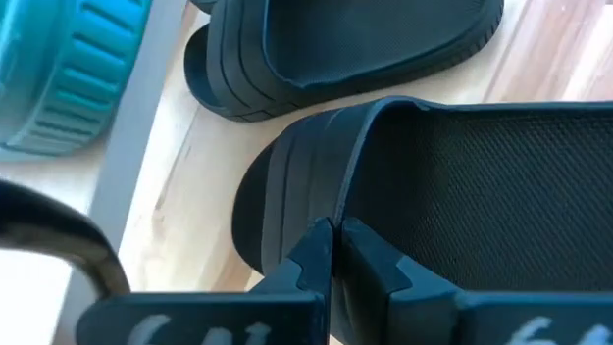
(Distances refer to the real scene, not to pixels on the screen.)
The segment joining pixel [514, 61] and pixel [369, 264] has a length of 17.2 cm.
The range from the camera to pixel [226, 279] is 24.6 cm.
Of pixel [572, 20] and pixel [205, 164], the more distant from the viewpoint is pixel [205, 164].
The segment joining pixel [443, 14] and pixel [205, 164] has a length of 21.4 cm.
Pixel [514, 61] lies at roughly 17.9 cm from the camera.
The depth at pixel [369, 264] is 7.1 cm.
Of pixel [443, 14] and pixel [295, 96], the more remote from the camera is pixel [295, 96].
